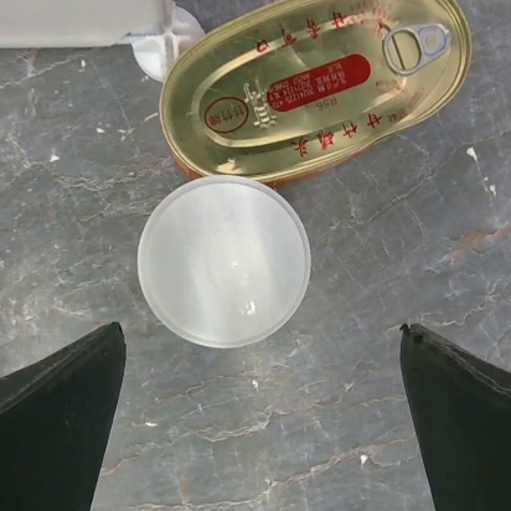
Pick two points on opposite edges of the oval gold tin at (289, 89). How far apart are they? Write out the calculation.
Real size ≈ 14.8 cm
Edges: (168, 142), (463, 15)
Size in pixels = √((463 − 168)² + (142 − 15)²) = 321 px
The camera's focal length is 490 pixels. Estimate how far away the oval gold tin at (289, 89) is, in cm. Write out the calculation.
Distance from the camera = focal length × real size ÷ size in pixels = 490 × 14.8 ÷ 321 = 22.6 cm
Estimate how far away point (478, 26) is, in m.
0.268
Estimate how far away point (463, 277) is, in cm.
28.1
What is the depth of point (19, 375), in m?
0.102
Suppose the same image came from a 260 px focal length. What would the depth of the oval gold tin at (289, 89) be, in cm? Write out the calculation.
Distance from the camera = focal length × real size ÷ size in pixels = 260 × 14.8 ÷ 321 = 12.0 cm
